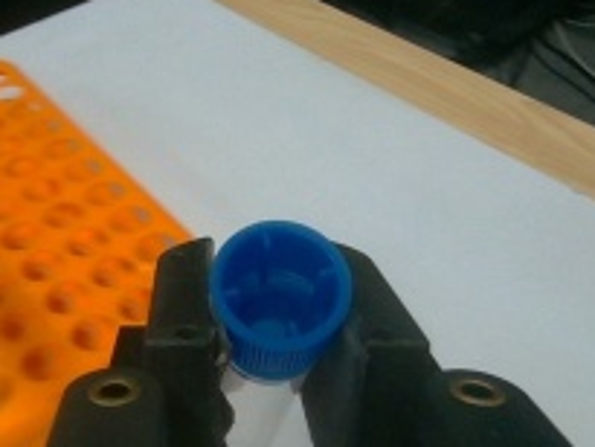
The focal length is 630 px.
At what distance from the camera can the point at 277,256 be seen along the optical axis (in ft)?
0.29

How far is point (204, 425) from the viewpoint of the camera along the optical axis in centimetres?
7.4

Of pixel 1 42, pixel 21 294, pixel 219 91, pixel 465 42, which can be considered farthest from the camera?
pixel 465 42

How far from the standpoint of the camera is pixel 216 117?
42.4 centimetres

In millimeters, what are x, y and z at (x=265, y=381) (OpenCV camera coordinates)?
(-5, 23, 90)

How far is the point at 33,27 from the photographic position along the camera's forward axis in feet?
1.64

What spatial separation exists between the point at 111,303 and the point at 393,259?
15.7 centimetres

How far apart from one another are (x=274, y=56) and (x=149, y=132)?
126mm

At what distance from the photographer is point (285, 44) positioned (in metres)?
0.50

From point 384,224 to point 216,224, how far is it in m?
0.09

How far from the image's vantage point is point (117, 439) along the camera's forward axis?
0.192ft

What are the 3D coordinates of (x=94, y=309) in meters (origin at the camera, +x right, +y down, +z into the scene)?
(-0.081, 0.034, 0.243)

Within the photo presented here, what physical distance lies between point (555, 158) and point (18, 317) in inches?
14.02

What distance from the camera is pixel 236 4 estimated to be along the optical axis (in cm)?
58.2

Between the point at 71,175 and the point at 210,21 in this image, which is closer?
the point at 71,175

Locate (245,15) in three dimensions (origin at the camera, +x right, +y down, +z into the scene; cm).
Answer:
(-4.8, -18.3, 56.7)

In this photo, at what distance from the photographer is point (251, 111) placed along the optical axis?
0.43m

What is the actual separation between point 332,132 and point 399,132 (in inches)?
1.66

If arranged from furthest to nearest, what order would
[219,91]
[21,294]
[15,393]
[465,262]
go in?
[219,91] > [465,262] > [21,294] > [15,393]

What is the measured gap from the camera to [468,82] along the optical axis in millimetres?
507

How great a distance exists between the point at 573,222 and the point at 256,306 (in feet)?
1.05

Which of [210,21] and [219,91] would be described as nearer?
[219,91]

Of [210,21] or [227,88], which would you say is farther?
[210,21]
